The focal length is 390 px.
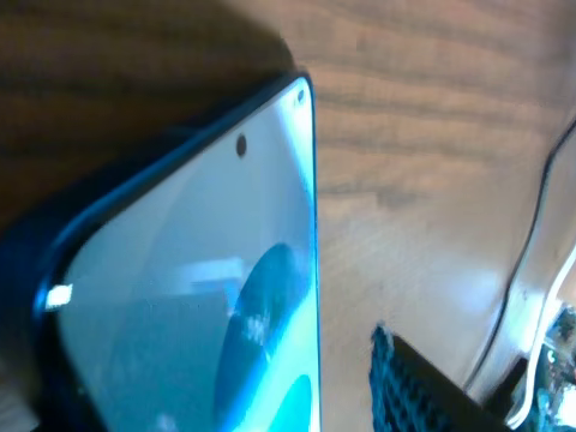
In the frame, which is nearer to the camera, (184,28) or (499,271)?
(184,28)

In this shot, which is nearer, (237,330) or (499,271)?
(237,330)

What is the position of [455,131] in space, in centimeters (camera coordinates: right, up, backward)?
(6.9, 3.5, -16.0)

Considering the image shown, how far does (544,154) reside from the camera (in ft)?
0.902

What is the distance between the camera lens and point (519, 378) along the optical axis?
0.572 meters

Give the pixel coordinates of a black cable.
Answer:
(534,227)

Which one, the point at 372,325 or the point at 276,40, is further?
the point at 372,325

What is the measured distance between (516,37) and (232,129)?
0.531 feet

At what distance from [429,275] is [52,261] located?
0.593ft

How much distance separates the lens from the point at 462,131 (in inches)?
6.50

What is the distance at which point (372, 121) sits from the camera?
118 millimetres

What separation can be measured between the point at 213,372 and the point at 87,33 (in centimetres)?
6.5

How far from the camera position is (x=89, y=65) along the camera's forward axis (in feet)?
0.197

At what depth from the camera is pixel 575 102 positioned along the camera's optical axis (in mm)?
287

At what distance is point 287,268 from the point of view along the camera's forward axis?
0.313 feet

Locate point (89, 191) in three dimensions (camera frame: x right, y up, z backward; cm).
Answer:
(-3.2, 0.4, -6.1)

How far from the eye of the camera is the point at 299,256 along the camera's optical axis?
0.099 m

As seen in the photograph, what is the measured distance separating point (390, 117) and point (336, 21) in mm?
40
